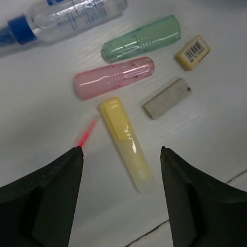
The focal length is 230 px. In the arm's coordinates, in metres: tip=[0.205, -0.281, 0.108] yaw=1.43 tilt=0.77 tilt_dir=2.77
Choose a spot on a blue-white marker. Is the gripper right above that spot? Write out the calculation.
Blue-white marker: at (60, 14)
Going straight down, the gripper lands at: (104, 130)
Error right in the image ≈ -0.039 m
Error up in the image ≈ 0.108 m
Image right, in the arm's axes = (cos(yaw), sin(yaw)) = (cos(1.43), sin(1.43)) = (0.140, 0.990)
Image up, in the arm's axes = (-sin(yaw), cos(yaw)) = (-0.990, 0.140)
Move = error right × image right + error up × image up = -0.039 × (0.140, 0.990) + 0.108 × (-0.990, 0.140) = (-0.112, -0.023) m
Goal = tip + move = (0.205, -0.281) + (-0.112, -0.023) = (0.093, -0.304) m
Length of the move = √((-0.112)² + (-0.023)²) = 0.114 m
Lined up (within 0.02 m)? 0.114 ≥ 0.02, so no
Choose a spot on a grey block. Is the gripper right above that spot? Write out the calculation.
Grey block: at (167, 98)
Going straight down, the gripper lands at: (104, 130)
Error right in the image ≈ 0.068 m
Error up in the image ≈ 0.033 m
Image right, in the arm's axes = (cos(yaw), sin(yaw)) = (cos(1.43), sin(1.43)) = (0.140, 0.990)
Image up, in the arm's axes = (-sin(yaw), cos(yaw)) = (-0.990, 0.140)
Move = error right × image right + error up × image up = 0.068 × (0.140, 0.990) + 0.033 × (-0.990, 0.140) = (-0.023, 0.072) m
Goal = tip + move = (0.205, -0.281) + (-0.023, 0.072) = (0.182, -0.209) m
Length of the move = √((-0.023)² + 0.072²) = 0.076 m
Lined up (within 0.02 m)? 0.076 ≥ 0.02, so no
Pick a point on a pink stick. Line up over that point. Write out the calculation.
Pink stick: at (113, 76)
Going straight down, the gripper lands at: (104, 130)
Error right in the image ≈ 0.008 m
Error up in the image ≈ 0.056 m
Image right, in the arm's axes = (cos(yaw), sin(yaw)) = (cos(1.43), sin(1.43)) = (0.140, 0.990)
Image up, in the arm's axes = (-sin(yaw), cos(yaw)) = (-0.990, 0.140)
Move = error right × image right + error up × image up = 0.008 × (0.140, 0.990) + 0.056 × (-0.990, 0.140) = (-0.054, 0.016) m
Goal = tip + move = (0.205, -0.281) + (-0.054, 0.016) = (0.151, -0.265) m
Length of the move = √((-0.054)² + 0.016²) = 0.056 m
Lined up before the move (within 0.02 m)? 0.056 ≥ 0.02, so no
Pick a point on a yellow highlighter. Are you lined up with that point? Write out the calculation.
Yellow highlighter: at (124, 141)
Going straight down, the gripper lands at: (104, 130)
Error right in the image ≈ 0.020 m
Error up in the image ≈ -0.012 m
Image right, in the arm's axes = (cos(yaw), sin(yaw)) = (cos(1.43), sin(1.43)) = (0.140, 0.990)
Image up, in the arm's axes = (-sin(yaw), cos(yaw)) = (-0.990, 0.140)
Move = error right × image right + error up × image up = 0.020 × (0.140, 0.990) + (-0.012) × (-0.990, 0.140) = (0.015, 0.018) m
Goal = tip + move = (0.205, -0.281) + (0.015, 0.018) = (0.220, -0.263) m
Length of the move = √(0.015² + 0.018²) = 0.023 m
Lined up (within 0.02 m)? 0.023 ≥ 0.02, so no
